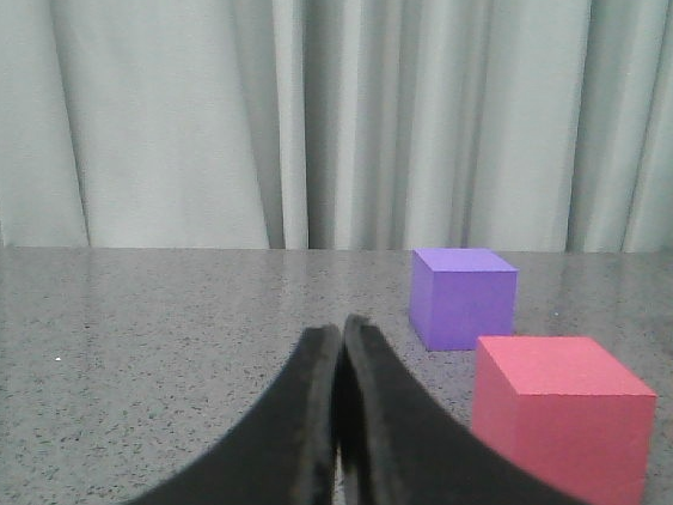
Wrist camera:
Point (385,16) sits 0.633 m from the camera.
From the lens, point (265,131) is about 0.654 m away.
The z-distance from the camera to point (438,310) is 0.413 m.
Measured in 3D, the distance from point (361,119) to point (55,75) is 0.324 m.
In camera coordinates, point (385,35) has a depth of 0.640 m.
Depth comparison of point (55,75) and point (14,335): the farther is point (55,75).
The camera's distance to point (361,119) comes out to 0.646 m.
